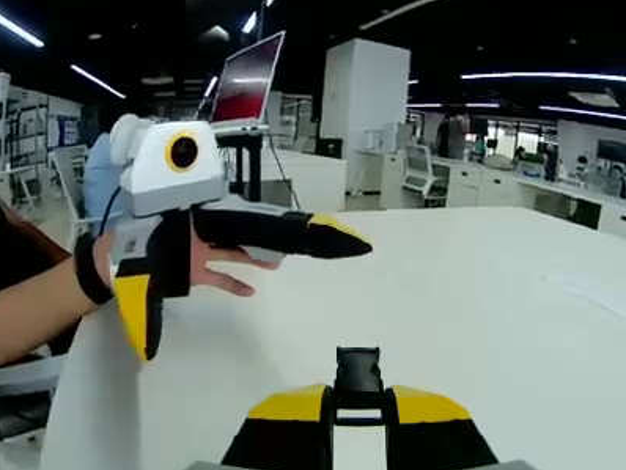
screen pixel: (252, 77)
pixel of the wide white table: (614, 341)
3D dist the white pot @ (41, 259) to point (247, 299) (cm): White pot not found.
